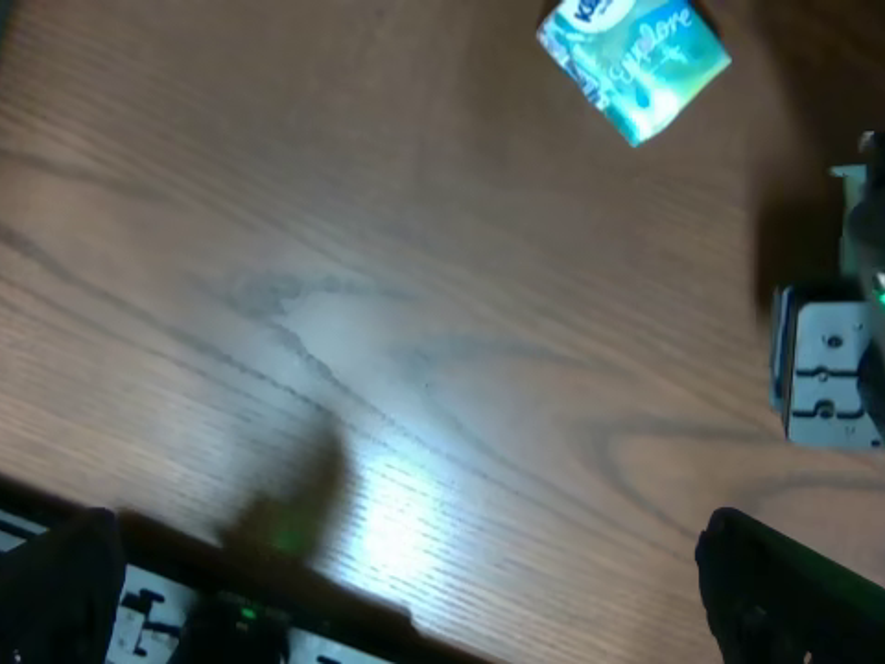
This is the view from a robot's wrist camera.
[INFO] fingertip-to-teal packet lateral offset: Right 10.5 cm.
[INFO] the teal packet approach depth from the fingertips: 22.7 cm.
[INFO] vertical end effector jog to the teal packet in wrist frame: Up 7.0 cm.
